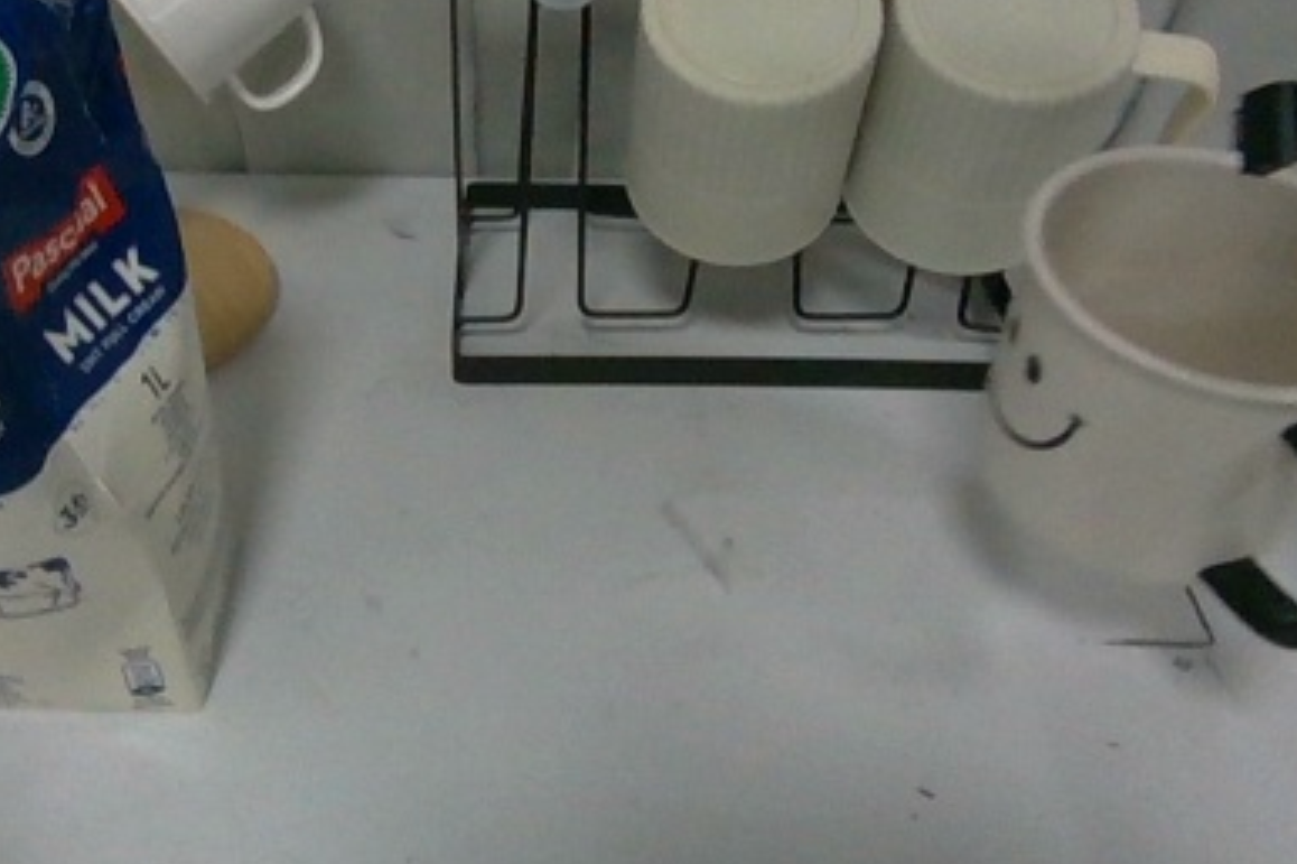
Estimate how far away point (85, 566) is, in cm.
33.7
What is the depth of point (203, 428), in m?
0.38
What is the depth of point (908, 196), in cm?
44.8
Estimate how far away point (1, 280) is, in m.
0.32
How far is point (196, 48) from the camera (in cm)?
47.6
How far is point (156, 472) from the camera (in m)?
0.36
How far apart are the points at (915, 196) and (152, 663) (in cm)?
28.9
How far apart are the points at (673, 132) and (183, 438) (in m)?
0.18
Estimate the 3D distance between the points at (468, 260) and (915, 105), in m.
0.21
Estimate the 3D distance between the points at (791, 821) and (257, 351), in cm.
27.0
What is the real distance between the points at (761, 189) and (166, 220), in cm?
19.4
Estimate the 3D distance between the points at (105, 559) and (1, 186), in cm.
10.4
